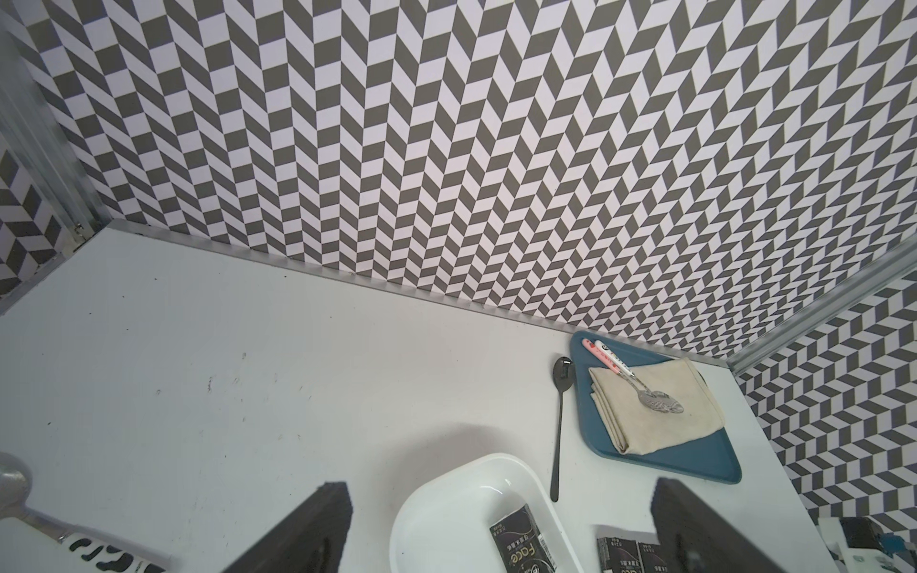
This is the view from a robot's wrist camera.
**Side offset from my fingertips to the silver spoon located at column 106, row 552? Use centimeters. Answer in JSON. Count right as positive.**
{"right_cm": -29.9}

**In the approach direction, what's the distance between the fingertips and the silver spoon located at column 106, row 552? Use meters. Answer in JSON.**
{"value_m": 0.080}

